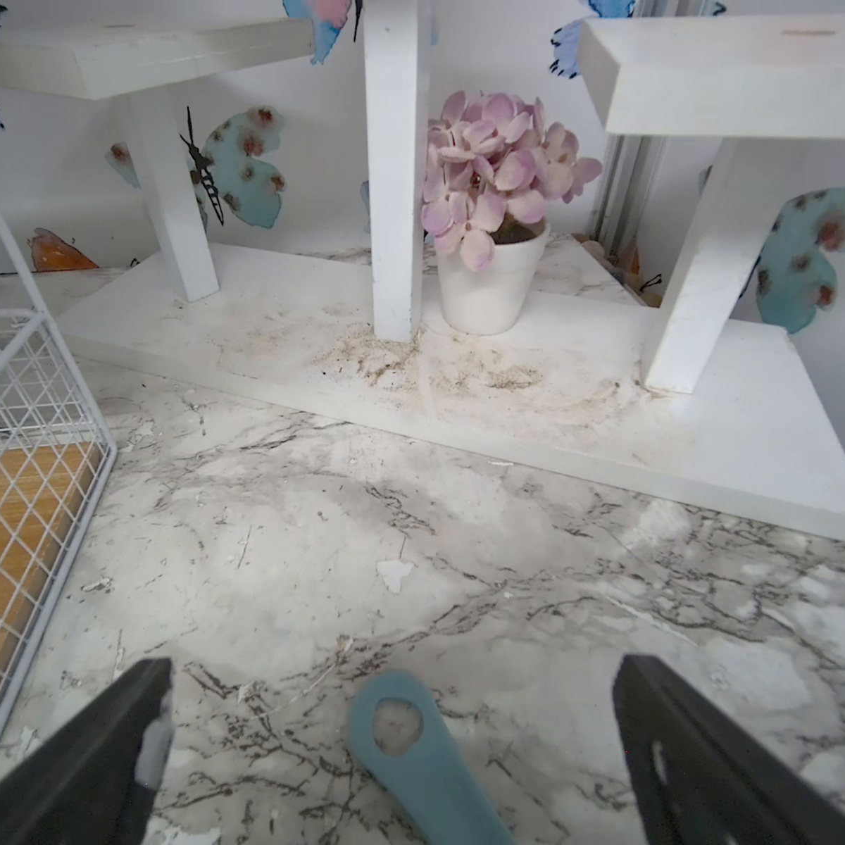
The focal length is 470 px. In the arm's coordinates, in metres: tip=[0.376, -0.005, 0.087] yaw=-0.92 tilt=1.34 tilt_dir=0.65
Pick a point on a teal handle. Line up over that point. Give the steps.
Teal handle: at (412, 755)
Spot straight below the gripper: (386, 808)
Gap right in the image ~ 0.008 m
Gap up in the image ~ 0.013 m
Image right, in the arm's axes = (cos(yaw), sin(yaw)) = (cos(-0.92), sin(-0.92)) = (0.606, -0.796)
Image up, in the arm's axes = (-sin(yaw), cos(yaw)) = (0.796, 0.606)
Move = gap right * image right + gap up * image up = 0.008 * (0.606, -0.796) + 0.013 * (0.796, 0.606) = (0.015, 0.002) m
New position = tip + move = (0.376, -0.005) + (0.015, 0.002) = (0.391, -0.003) m
Distance to move = sqrt(0.015**2 + 0.002**2) = 0.015 m
Already lined up (within 0.02 m)? 0.015 < 0.02, so yes
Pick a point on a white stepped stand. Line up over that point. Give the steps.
White stepped stand: at (546, 410)
Spot straight below the gripper: (386, 808)
Gap right in the image ~ 0.086 m
Gap up in the image ~ 0.158 m
Image right, in the arm's axes = (cos(yaw), sin(yaw)) = (cos(-0.92), sin(-0.92)) = (0.606, -0.796)
Image up, in the arm's axes = (-sin(yaw), cos(yaw)) = (0.796, 0.606)
Move = gap right * image right + gap up * image up = 0.086 * (0.606, -0.796) + 0.158 * (0.796, 0.606) = (0.178, 0.027) m
New position = tip + move = (0.376, -0.005) + (0.178, 0.027) = (0.554, 0.022) m
Distance to move = sqrt(0.178**2 + 0.027**2) = 0.180 m
Already lined up (within 0.02 m)? 0.180 >= 0.02, so no
